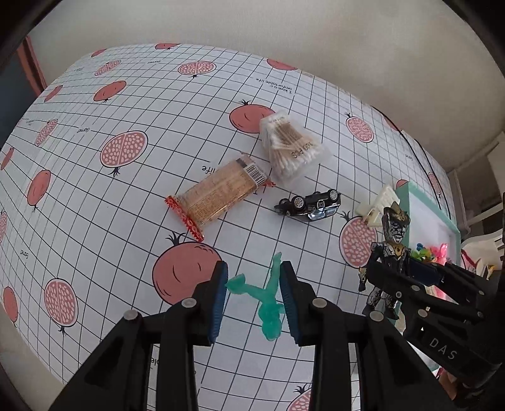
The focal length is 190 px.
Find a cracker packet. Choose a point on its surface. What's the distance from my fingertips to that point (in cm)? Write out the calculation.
Where the fingertips would meet: pixel (250, 264), depth ≈ 13.1 cm
Cracker packet: pixel (218, 193), depth ≈ 19.4 cm
Ahead = object depth − fingertip depth = 19.4 − 13.1 = 6.3 cm
Right of the fingertips ≈ -3.3 cm
Down from the fingertips ≈ -5.6 cm
Total distance = √(ahead² + right² + down²) = √(6.3² + (-3.3)² + (-5.6)²) = 9.1 cm
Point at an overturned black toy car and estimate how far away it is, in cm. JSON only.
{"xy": [311, 204], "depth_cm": 19.4}
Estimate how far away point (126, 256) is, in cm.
17.3
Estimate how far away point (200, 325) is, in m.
0.069
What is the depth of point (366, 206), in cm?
22.7
